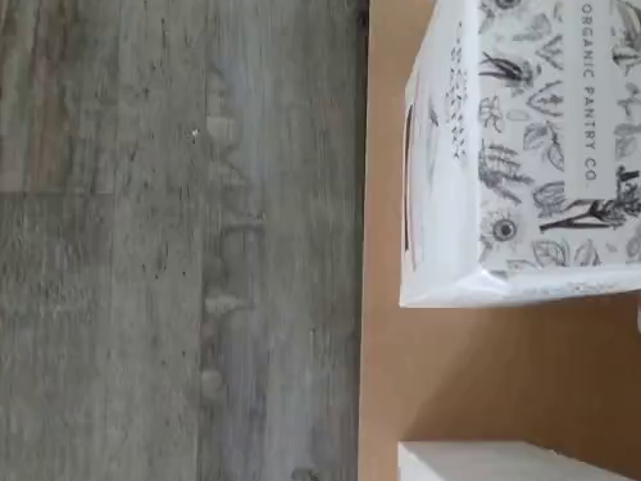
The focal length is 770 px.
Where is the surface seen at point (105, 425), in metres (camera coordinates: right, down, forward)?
(-0.128, 0.110, 0.458)

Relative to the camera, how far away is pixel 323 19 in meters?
0.502

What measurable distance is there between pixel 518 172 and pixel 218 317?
0.916 ft

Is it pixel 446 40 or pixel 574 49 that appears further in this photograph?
pixel 446 40

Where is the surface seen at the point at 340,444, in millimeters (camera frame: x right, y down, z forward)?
(12, 124, 464)

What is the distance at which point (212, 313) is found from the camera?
0.471 m

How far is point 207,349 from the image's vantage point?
0.468 metres

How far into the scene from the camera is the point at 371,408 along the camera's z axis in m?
0.398

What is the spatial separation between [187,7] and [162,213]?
132 millimetres

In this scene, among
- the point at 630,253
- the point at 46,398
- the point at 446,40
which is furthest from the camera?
the point at 46,398

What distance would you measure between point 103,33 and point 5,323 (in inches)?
7.39

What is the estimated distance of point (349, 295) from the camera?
477 millimetres

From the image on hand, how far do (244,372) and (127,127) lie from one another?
167 millimetres

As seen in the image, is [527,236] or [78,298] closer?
[527,236]

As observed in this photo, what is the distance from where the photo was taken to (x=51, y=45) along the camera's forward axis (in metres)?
0.490

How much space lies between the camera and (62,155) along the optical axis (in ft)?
1.574

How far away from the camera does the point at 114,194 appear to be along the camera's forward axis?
0.478 m

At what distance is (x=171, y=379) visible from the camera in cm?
46.4

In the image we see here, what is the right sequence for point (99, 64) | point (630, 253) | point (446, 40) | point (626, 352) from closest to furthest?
point (630, 253)
point (446, 40)
point (626, 352)
point (99, 64)

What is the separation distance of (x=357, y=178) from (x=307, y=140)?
40mm

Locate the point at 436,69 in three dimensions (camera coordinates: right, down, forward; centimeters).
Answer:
(4.4, -6.4, 29.4)

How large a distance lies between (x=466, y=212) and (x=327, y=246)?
24.2cm
